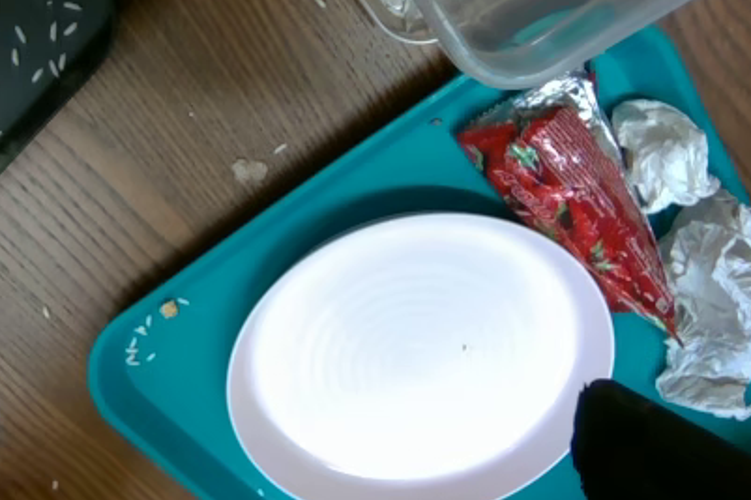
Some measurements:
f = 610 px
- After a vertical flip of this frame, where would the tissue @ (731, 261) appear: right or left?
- right
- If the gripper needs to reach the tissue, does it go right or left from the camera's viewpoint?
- right
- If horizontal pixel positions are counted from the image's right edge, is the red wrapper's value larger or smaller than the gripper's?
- smaller
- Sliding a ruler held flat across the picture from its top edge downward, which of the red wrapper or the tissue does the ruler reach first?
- the red wrapper
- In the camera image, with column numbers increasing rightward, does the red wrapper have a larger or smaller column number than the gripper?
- larger
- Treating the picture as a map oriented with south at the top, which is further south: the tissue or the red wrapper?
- the red wrapper
